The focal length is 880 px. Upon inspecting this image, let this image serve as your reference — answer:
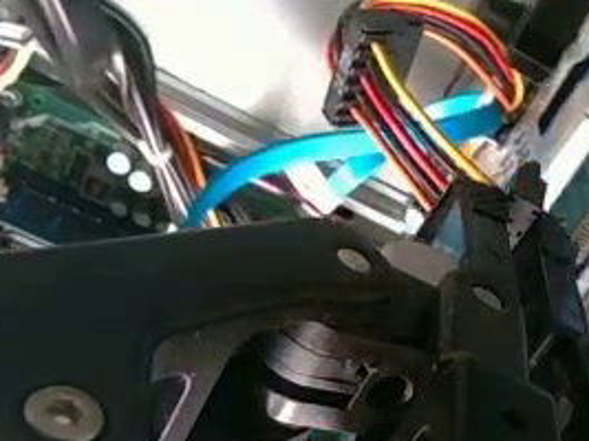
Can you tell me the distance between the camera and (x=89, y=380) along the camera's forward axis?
7.8 cm

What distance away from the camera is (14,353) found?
0.078 m

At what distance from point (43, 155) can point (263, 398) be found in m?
0.255

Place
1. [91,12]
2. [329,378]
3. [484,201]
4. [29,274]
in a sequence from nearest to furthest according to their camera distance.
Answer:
[29,274] → [329,378] → [484,201] → [91,12]

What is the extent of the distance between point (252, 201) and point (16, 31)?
0.087 meters

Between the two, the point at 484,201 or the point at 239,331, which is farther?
the point at 484,201

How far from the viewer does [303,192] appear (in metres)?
0.278

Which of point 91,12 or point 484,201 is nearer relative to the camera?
point 484,201

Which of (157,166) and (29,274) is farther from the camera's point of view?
(157,166)

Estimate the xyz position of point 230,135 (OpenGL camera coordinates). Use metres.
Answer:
(-0.023, 0.032, -0.343)

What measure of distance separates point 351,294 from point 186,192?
0.177 m

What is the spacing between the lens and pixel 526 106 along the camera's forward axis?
0.734ft

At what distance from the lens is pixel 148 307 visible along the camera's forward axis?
0.090m

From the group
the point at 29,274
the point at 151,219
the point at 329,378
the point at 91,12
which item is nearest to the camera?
the point at 29,274

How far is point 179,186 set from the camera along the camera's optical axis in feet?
0.908

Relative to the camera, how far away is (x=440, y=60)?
0.300m

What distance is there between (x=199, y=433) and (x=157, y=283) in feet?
0.066

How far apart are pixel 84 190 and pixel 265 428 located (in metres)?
0.246

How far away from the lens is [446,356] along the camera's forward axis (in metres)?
0.099

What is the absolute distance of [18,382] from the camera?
7.5 centimetres

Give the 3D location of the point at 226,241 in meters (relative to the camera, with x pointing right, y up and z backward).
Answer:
(-0.008, -0.003, -0.105)

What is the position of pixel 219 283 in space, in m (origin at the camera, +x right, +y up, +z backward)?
(-0.008, -0.007, -0.098)

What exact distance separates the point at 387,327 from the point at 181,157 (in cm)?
17.2
